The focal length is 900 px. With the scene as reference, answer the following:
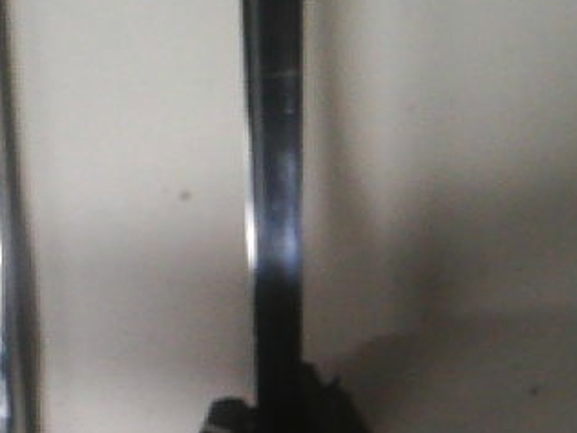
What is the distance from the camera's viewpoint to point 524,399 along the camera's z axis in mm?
123

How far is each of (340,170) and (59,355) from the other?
5.3 cm

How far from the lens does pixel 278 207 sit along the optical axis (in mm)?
119

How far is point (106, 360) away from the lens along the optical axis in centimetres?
13.6

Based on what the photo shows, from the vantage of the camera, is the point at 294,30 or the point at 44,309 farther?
the point at 44,309

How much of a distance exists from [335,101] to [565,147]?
0.030 metres

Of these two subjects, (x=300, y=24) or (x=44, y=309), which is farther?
(x=44, y=309)

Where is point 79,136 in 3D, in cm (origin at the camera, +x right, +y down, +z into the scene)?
(-3.0, -1.2, 12.9)

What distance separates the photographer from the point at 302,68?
116 millimetres

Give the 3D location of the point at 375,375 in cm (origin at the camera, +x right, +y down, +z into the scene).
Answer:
(1.2, 2.2, 12.7)

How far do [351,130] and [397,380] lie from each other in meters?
0.036

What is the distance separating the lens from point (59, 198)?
0.132m

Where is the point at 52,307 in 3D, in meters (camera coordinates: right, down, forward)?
(-0.036, 0.014, 0.136)

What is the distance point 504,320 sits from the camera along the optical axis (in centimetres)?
12.2

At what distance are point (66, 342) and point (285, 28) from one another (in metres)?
0.059

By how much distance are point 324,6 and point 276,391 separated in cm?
5.2

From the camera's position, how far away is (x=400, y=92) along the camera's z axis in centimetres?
11.8

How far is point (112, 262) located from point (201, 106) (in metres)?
0.027

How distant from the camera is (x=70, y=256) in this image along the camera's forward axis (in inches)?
5.24

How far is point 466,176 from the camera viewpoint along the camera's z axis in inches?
4.67
